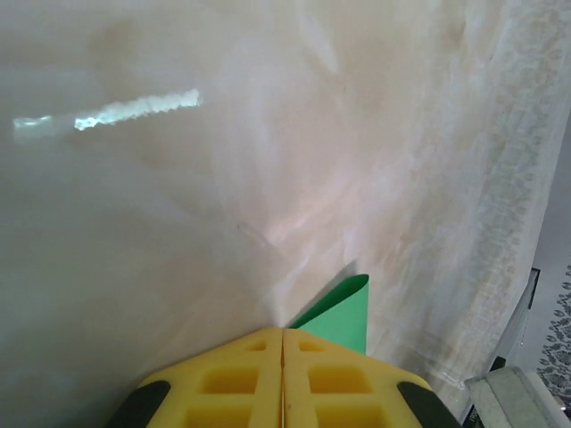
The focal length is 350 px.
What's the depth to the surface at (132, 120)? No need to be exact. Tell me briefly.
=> The distance between the lens and the surface at (132, 120) is 2 inches.
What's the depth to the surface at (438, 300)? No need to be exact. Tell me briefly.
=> The distance between the lens and the surface at (438, 300) is 8 inches.
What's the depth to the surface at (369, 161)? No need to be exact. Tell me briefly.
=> The distance between the lens and the surface at (369, 161) is 4 inches.
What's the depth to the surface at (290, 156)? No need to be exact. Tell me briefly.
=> The distance between the lens and the surface at (290, 156) is 3 inches.
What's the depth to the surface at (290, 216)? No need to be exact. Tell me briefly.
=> The distance between the lens and the surface at (290, 216) is 3 inches.
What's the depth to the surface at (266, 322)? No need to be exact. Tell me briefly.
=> The distance between the lens and the surface at (266, 322) is 4 inches.
